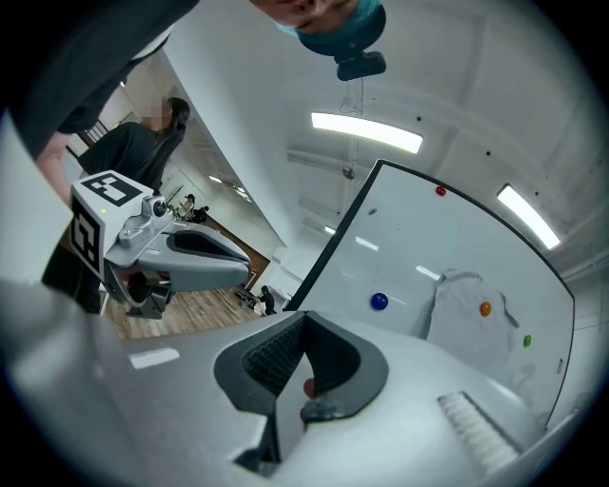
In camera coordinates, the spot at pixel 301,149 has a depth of 2.81 metres.
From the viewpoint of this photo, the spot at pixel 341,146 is 2.31 metres away.
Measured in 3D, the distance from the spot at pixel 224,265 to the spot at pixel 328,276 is 0.19 metres.
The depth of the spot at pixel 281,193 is 3.59 metres.
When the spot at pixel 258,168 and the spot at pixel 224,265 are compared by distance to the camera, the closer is the spot at pixel 224,265.
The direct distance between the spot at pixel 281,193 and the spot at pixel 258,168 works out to 0.99 metres.
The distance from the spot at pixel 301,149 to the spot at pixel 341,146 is 0.94 metres.
